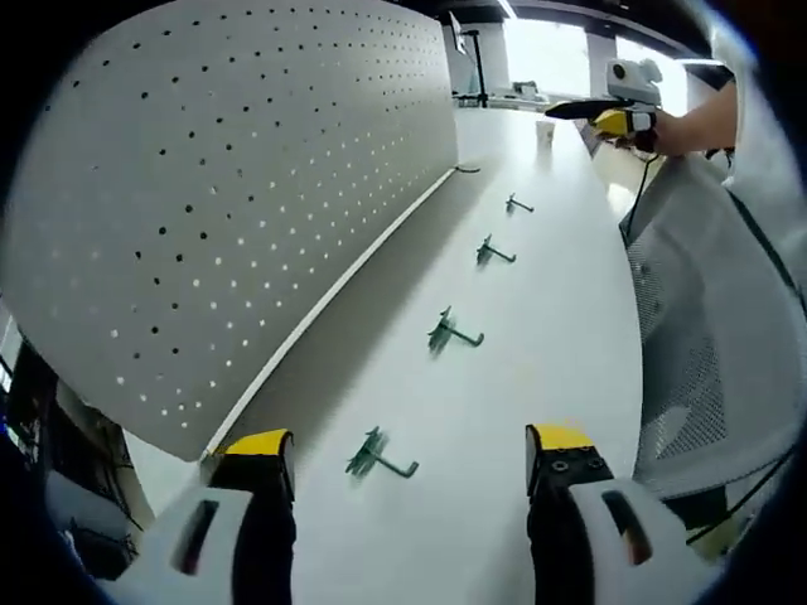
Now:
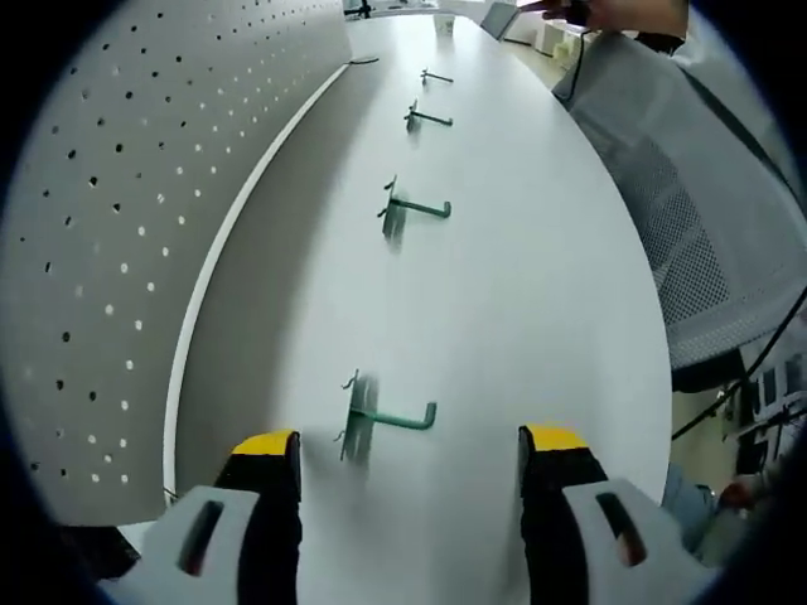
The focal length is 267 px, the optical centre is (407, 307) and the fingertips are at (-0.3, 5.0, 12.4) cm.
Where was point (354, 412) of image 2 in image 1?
[365, 449]
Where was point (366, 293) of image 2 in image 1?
[403, 383]
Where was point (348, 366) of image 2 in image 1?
[374, 422]
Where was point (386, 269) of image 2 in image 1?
[421, 372]
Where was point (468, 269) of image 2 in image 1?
[478, 386]
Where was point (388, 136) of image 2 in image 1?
[461, 265]
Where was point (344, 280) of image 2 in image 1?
[392, 370]
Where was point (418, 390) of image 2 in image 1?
[412, 452]
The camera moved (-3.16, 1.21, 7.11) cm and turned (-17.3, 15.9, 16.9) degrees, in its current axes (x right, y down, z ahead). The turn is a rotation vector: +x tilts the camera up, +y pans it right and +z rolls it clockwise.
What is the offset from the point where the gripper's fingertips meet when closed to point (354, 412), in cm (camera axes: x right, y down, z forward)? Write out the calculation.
Same point in image 1: (365, 449)
Lens distortion: too large to triangulate
Depth by eye ≈ 12.7 cm
Right of the camera ≈ -2.7 cm
Down from the camera ≈ 5.3 cm
Offset = (right, down, depth) − fingertips = (-2.7, 5.3, 12.7) − (-0.3, 5.0, 12.4) = (-2.4, 0.3, 0.3) cm
Is that point where the fingertips would close? maybe
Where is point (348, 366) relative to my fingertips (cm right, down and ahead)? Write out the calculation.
Same point in image 1: (374, 422)
Lens distortion: too large to triangulate
Depth by eye ≈ 13.8 cm
Right of the camera = (x − centre x) × depth ÷ focal length = (348 − 407) × 13.8 ÷ 267 = -3.0 cm
Down from the camera = (y − centre y) × depth ÷ focal length = (366 − 307) × 13.8 ÷ 267 = 3.0 cm
Offset = (right, down, depth) − fingertips = (-3.0, 3.0, 13.8) − (-0.3, 5.0, 12.4) = (-2.7, -2.0, 1.4) cm
Is that point where the fingertips would close? no
